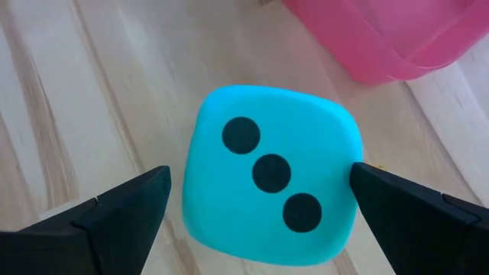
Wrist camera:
To grasp the teal die at column 269, row 202, the gripper must open about 7.4 cm.
The direct distance between the teal die at column 269, row 202 and the pink tray at column 423, row 29 works out to 18.1 cm.
When the teal die at column 269, row 202 and the pink tray at column 423, row 29 are compared by camera distance, the farther is the pink tray.
